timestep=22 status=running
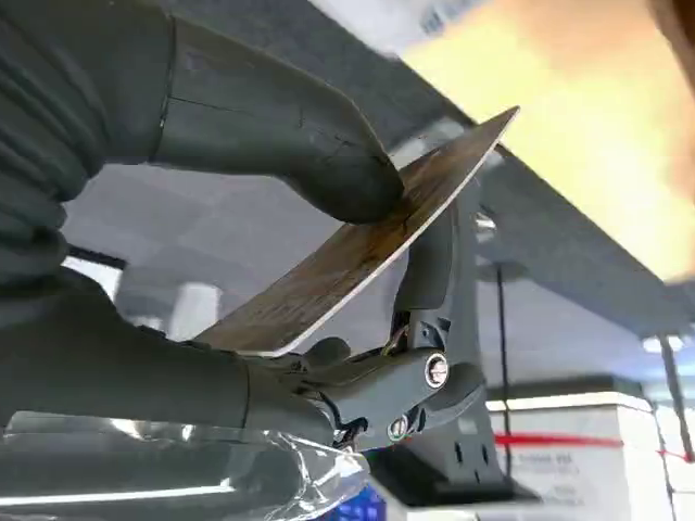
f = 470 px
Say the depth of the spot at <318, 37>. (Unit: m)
About 1.20 m

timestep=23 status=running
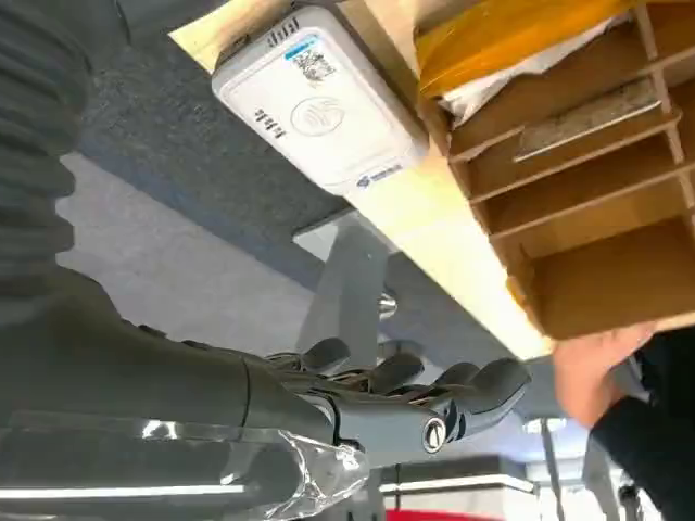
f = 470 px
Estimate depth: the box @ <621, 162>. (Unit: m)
About 0.22 m

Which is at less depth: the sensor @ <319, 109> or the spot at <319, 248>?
The sensor @ <319, 109>

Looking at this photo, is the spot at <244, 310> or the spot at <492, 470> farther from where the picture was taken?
The spot at <492, 470>

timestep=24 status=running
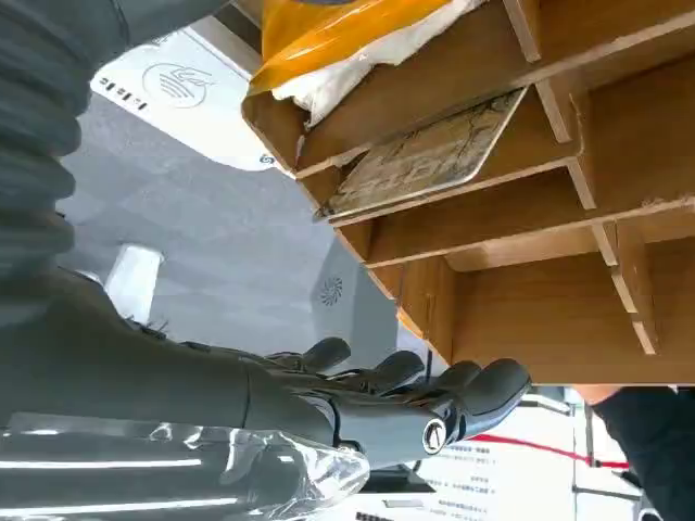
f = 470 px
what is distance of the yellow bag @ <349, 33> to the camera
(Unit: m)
About 0.14 m

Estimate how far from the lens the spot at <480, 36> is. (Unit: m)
About 0.13 m

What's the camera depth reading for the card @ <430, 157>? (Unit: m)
About 0.12 m

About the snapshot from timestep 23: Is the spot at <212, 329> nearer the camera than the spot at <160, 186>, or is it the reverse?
The spot at <160, 186>

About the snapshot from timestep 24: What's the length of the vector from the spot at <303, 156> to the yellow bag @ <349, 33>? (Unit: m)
About 0.05 m

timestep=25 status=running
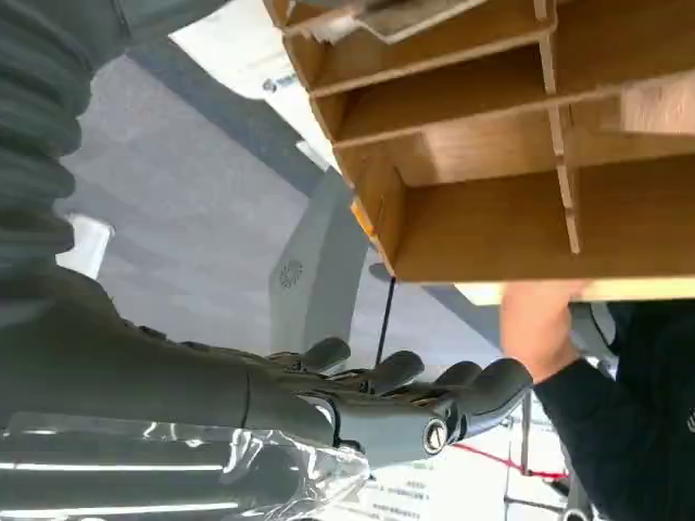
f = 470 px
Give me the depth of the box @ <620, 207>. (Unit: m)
About 0.21 m

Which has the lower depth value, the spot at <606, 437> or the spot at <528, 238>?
The spot at <528, 238>

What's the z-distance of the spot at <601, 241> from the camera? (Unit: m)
About 0.21 m

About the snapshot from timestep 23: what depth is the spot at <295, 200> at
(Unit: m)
About 1.62 m

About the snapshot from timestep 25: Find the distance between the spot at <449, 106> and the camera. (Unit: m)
About 0.19 m

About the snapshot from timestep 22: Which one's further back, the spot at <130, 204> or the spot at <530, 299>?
The spot at <530, 299>

